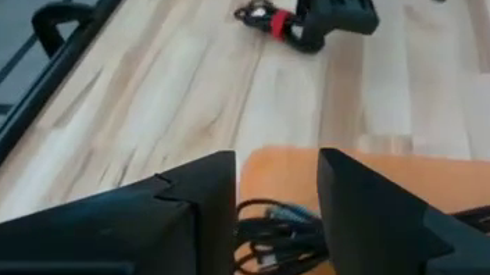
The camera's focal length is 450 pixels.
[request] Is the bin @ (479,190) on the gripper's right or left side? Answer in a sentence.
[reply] Relative to the gripper, the bin @ (479,190) is on the right.
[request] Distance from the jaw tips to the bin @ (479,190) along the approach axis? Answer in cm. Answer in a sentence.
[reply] The forward offset of the bin @ (479,190) from the gripper's fingertips along the approach axis is 14.8 cm.
